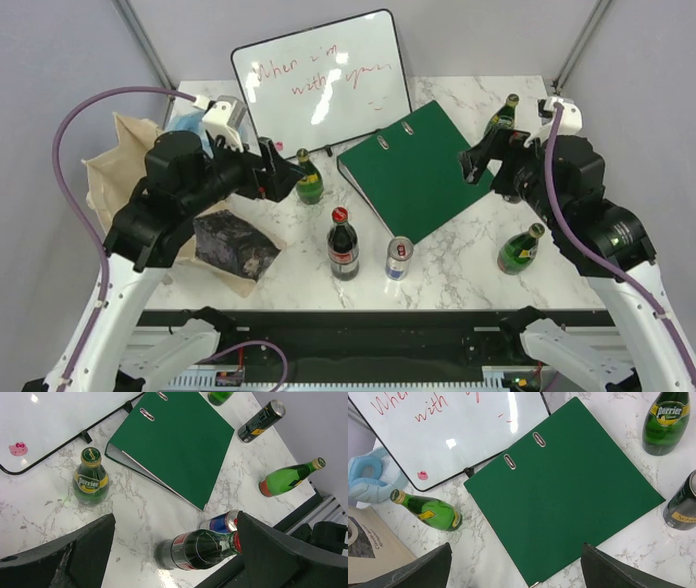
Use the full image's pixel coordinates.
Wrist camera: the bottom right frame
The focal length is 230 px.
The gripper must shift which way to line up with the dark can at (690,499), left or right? Right.
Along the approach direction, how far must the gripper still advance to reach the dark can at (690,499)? Around 13.1 cm.
